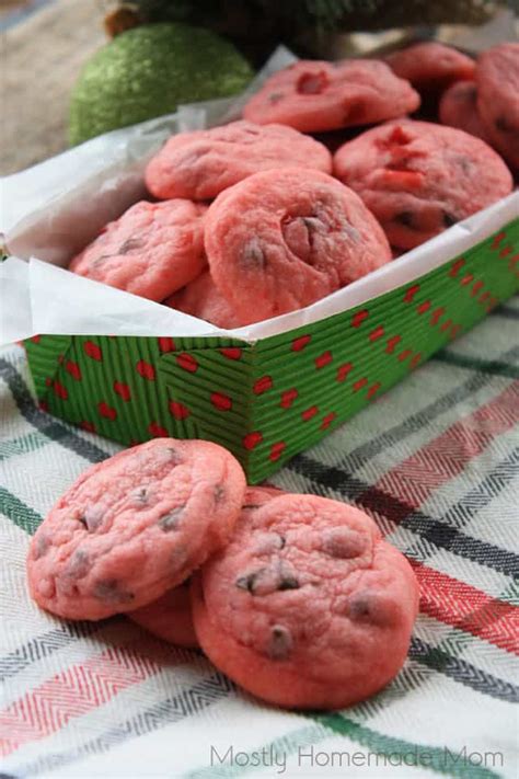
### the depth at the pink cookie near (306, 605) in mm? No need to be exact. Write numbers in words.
three hundred eighty-five millimetres

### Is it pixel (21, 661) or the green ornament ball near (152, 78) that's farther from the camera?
the green ornament ball near (152, 78)

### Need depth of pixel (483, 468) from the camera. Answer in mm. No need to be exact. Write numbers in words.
four hundred seventy-three millimetres

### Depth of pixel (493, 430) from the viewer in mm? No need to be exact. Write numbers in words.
four hundred ninety-two millimetres

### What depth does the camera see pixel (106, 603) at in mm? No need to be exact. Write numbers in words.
three hundred ninety-three millimetres

